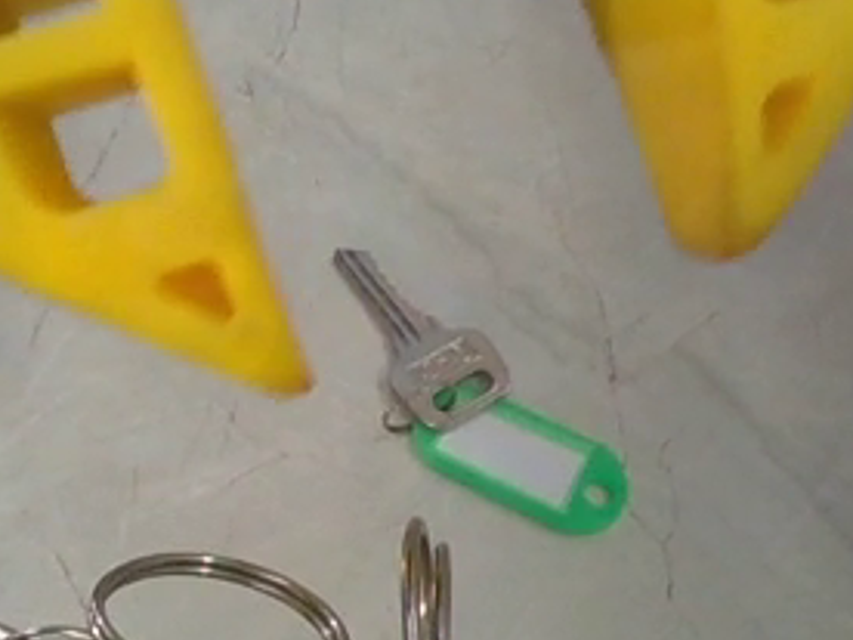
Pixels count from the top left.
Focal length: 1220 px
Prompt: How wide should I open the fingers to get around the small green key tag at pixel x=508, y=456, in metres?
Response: about 0.021 metres

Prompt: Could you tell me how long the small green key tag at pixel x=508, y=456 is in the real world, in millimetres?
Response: about 39 millimetres

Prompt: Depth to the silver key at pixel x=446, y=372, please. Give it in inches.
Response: about 10.6 inches

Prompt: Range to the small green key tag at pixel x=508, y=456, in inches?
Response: about 10.3 inches

